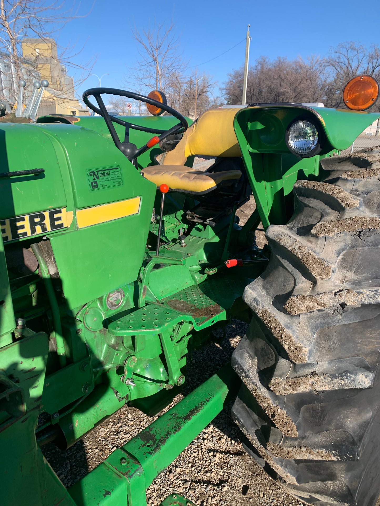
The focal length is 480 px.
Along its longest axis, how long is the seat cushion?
about 0.46 m
